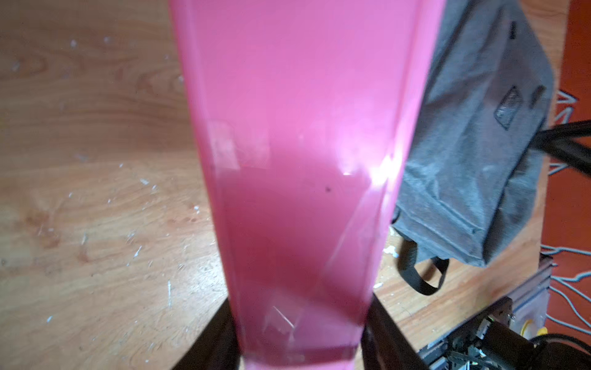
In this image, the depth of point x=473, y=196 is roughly 26.2 cm.
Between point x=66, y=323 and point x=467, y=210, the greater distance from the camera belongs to point x=467, y=210.
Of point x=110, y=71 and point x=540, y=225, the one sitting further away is point x=540, y=225.
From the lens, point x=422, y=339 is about 33.8 cm away.
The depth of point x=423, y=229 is 23.8 cm.
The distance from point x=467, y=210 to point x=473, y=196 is 1.8 cm.
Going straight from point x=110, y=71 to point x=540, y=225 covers 77.5 cm.
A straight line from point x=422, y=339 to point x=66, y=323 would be 44.1 cm long.
